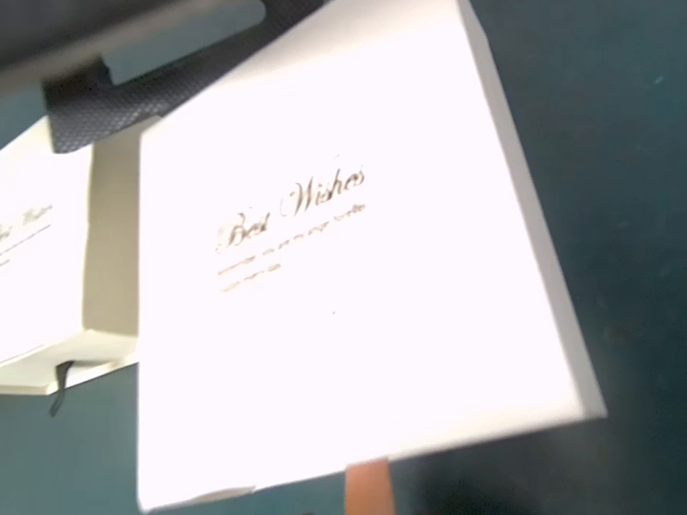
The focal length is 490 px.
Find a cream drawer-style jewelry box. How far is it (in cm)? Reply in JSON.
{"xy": [346, 264], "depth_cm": 9.4}
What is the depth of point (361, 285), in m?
0.091
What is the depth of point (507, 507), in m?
0.106
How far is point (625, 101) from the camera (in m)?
0.113
